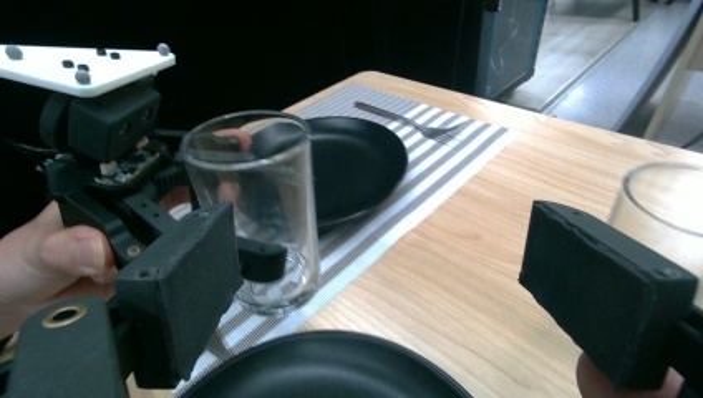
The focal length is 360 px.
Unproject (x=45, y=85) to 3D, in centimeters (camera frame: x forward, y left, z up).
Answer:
(15.7, 13.3, 5.0)

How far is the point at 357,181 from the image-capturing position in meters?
0.40

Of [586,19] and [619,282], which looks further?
[586,19]

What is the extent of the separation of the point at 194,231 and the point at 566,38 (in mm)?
3002

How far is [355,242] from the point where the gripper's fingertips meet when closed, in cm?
22.8

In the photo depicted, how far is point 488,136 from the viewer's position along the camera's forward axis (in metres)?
0.45

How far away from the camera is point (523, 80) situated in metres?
1.86

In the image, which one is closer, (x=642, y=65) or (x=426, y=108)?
(x=426, y=108)

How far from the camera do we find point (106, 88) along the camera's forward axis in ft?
0.54

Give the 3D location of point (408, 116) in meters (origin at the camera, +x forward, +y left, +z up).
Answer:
(0.510, -0.083, 0.116)

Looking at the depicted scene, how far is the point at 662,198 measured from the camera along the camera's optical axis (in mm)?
207

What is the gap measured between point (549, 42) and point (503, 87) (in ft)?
3.39

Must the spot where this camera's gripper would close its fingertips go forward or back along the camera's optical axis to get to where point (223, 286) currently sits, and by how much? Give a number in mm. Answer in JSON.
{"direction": "back", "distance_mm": 31}

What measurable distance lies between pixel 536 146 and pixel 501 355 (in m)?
0.27

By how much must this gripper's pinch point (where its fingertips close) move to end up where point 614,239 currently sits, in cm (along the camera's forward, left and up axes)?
(-4.3, -4.3, -0.1)

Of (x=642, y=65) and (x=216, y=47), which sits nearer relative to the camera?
(x=216, y=47)

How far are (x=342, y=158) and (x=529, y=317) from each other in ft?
0.86

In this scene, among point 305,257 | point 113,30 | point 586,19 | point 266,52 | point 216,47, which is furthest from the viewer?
point 586,19

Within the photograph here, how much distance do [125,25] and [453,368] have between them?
3.620 feet

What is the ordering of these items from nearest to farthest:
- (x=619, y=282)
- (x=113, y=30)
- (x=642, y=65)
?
(x=619, y=282), (x=113, y=30), (x=642, y=65)

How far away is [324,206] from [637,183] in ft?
0.84

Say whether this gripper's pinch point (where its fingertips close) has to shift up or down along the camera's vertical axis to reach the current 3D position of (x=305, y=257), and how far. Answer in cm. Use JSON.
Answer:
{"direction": "down", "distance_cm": 2.6}

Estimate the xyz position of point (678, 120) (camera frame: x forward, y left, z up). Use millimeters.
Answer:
(1483, -1363, 326)

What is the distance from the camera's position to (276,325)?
0.28 meters

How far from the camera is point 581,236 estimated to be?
72 mm

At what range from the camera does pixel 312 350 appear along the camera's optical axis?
0.746 feet

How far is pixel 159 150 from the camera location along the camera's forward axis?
0.688ft
